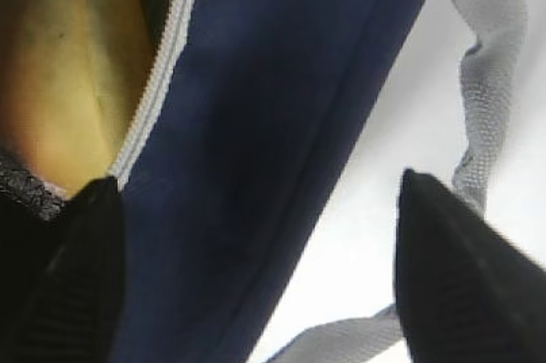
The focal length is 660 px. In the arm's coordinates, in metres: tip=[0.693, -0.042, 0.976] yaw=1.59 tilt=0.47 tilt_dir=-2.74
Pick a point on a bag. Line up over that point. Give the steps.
Bag: pixel (115, 315)
Going straight down, the gripper lands at: (326, 142)
Error right in the picture ≈ -0.022 m
Error up in the picture ≈ -0.014 m
Picture right, in the arm's axes = (cos(yaw), sin(yaw)) = (cos(1.59), sin(1.59)) = (-0.019, 1.000)
Picture up, in the arm's axes = (-sin(yaw), cos(yaw)) = (-1.000, -0.019)
Move = error right * picture right + error up * picture up = -0.022 * (-0.019, 1.000) + (-0.014) * (-1.000, -0.019) = (0.014, -0.022) m
Target = tip + move = (0.693, -0.042) + (0.014, -0.022) = (0.707, -0.064) m
Length of the move = sqrt(0.014^2 + (-0.022)^2) = 0.026 m
Lined up before the move (within 0.02 m)? 0.026 >= 0.02, so no
